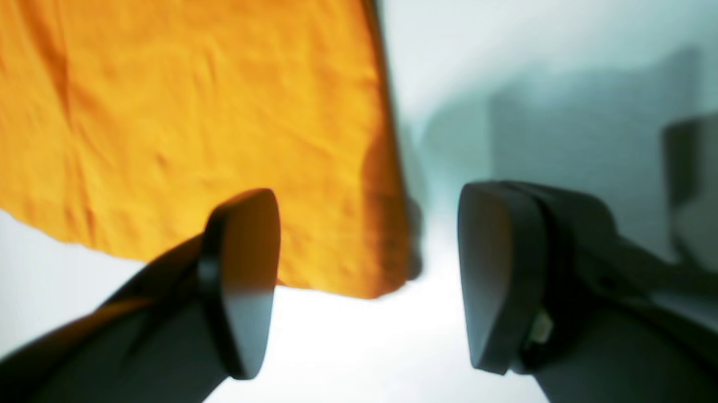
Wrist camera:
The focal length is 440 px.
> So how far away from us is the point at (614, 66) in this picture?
9.2 centimeters.
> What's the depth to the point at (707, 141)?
8.6 centimeters.
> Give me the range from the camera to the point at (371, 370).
15.3 centimeters.
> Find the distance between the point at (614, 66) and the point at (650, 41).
0.8 centimeters.
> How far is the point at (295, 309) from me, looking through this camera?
16.8 centimeters.
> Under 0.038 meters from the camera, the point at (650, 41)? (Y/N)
N.
